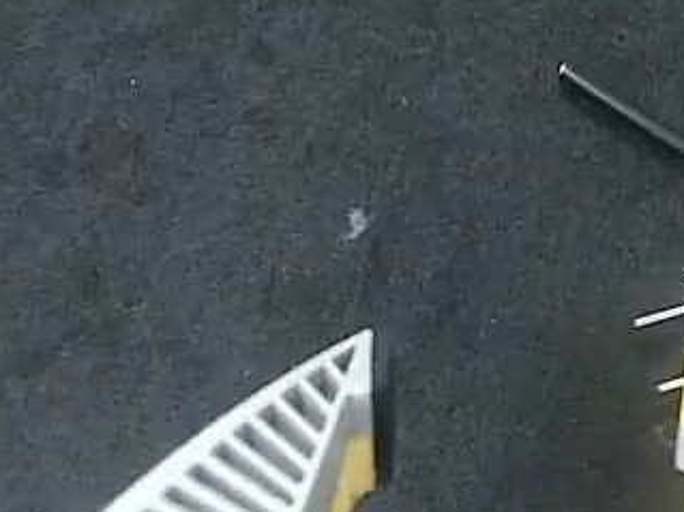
Q: Camera-to-spot at pixel column 140, row 95 range?
A: 8.0 inches
Q: How far is it from the spot at pixel column 545, row 118 over to the spot at pixel column 256, row 200?
A: 2.4 inches
Q: What's the spatial distance between the spot at pixel column 610, row 9 and the spot at pixel column 20, row 416?
A: 5.6 inches
Q: Is the separation between the spot at pixel column 20, row 416 and the camera under 16 inches? Answer yes or no.
A: Yes
Q: In this image, is the spot at pixel column 114, row 73 over 4 inches away from the camera? Answer yes or no.
A: Yes
Q: What distance is the spot at pixel column 610, row 9 from the camera at?
A: 7.9 inches
Q: What's the spatial distance between the spot at pixel column 114, row 73 and the spot at pixel column 140, row 95?
A: 0.3 inches
